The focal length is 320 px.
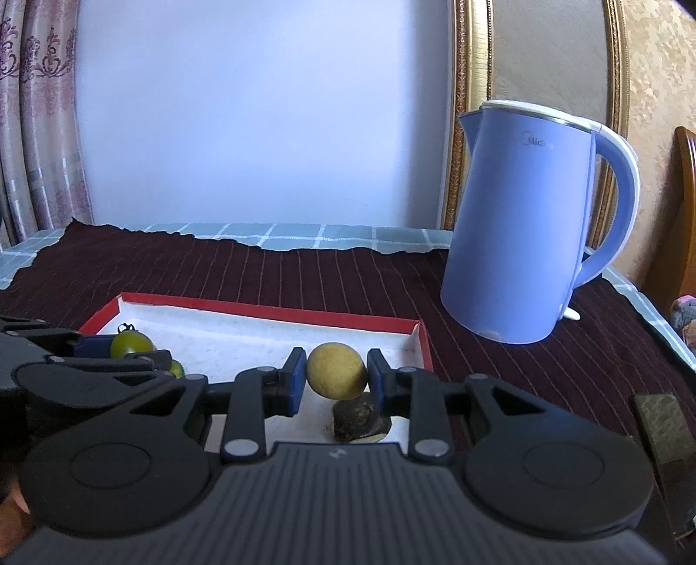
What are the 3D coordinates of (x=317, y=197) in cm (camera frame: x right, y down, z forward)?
(-4.7, -19.6, 78.9)

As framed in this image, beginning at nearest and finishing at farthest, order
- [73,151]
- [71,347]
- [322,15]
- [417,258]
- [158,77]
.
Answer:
[71,347]
[417,258]
[322,15]
[158,77]
[73,151]

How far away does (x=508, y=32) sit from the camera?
16.91 inches

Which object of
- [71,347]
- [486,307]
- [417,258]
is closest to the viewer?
[71,347]

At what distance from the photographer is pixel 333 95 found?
66.0 centimetres

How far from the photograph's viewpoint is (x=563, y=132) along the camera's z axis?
0.21 metres

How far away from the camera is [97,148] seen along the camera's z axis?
832mm

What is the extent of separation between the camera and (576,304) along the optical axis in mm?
339

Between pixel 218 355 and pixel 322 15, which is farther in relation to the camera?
pixel 322 15

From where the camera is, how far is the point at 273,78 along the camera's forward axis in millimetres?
662

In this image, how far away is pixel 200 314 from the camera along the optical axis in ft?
0.96

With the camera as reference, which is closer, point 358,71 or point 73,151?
point 358,71

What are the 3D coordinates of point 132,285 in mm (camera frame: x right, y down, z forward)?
(-275, 13, 379)

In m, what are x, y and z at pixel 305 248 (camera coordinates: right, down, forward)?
(-0.047, -0.042, 0.486)

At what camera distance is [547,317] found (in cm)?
28.6

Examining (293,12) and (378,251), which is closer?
(378,251)

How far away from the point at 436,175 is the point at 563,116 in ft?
1.65

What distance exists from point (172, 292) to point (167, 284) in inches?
1.08

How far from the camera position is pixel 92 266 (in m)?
0.43

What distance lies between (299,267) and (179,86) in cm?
69.2

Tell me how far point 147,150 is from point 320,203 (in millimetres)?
566

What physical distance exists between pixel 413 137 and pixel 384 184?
0.429 ft

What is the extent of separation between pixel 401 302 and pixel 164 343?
0.839 ft
